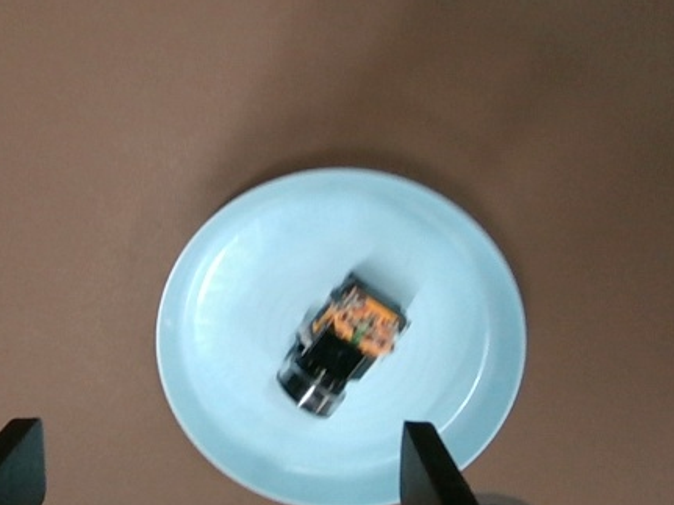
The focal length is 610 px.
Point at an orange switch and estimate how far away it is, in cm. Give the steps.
Position in the image: (349, 343)
Endpoints: (293, 399), (382, 298)
Size in pixels = √((382 − 293)² + (399 − 298)²) = 135 px
Real size ≈ 6.5 cm
Distance = focal length × real size / size in pixels = 610 × 6.5 / 135 = 29.4 cm
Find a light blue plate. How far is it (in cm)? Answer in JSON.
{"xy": [240, 315], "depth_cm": 31.7}
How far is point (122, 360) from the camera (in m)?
0.335
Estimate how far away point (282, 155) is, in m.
0.303
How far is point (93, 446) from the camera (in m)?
0.348
